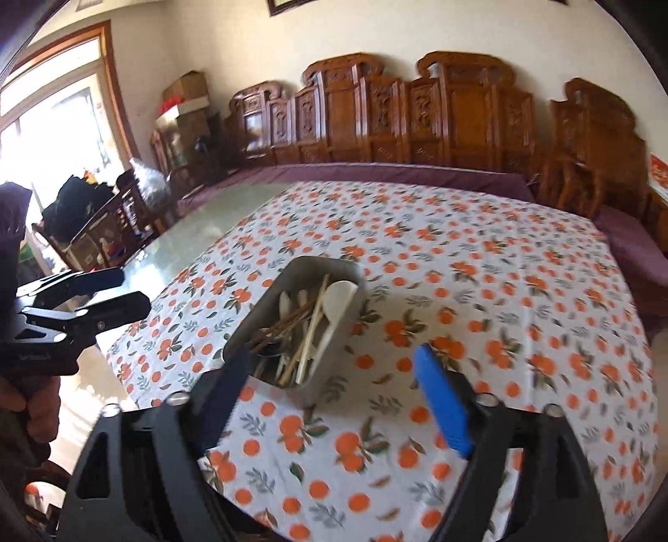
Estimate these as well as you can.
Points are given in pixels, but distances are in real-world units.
Prompt: What's the as-the-crow-flies distance from the spot at pixel (316, 95) to the spot at pixel (185, 363)? Tell me briefly.
Response: Straight line: 156.2 cm.

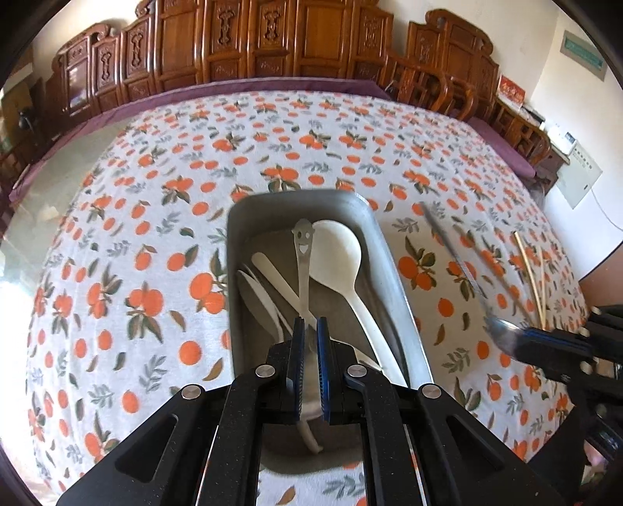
Prompt: What's the as-the-crow-flies distance from the spot at pixel (270, 252) to the spot at pixel (304, 119)? Tell me briefly.
Response: Straight line: 31.1 cm.

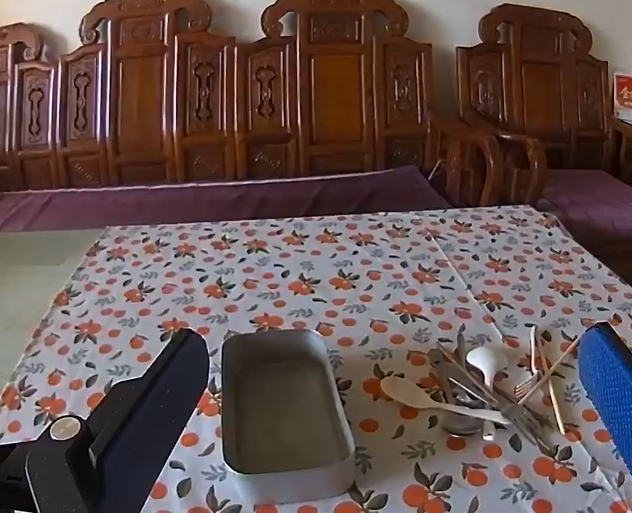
Prompt: What's the as-the-crow-flies distance from the spot at pixel (173, 263) to the spot at pixel (367, 310)? Tell me briefly.
Response: Straight line: 37.2 cm.

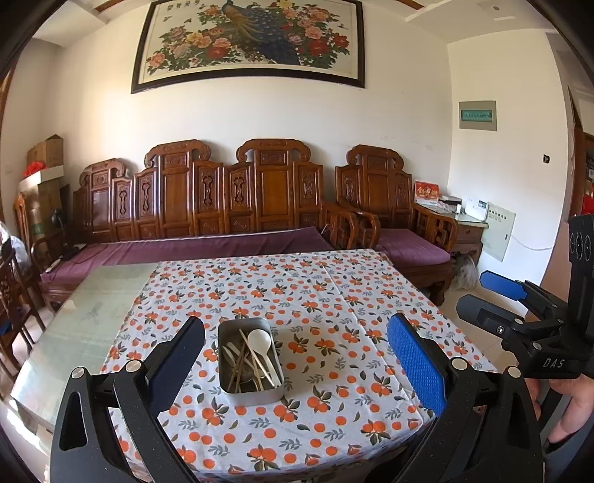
Prompt: What's the as-the-crow-flies distance from the spot at pixel (253, 125) to the spot at pixel (349, 424)? Tell me briefly.
Response: Straight line: 168.5 cm.

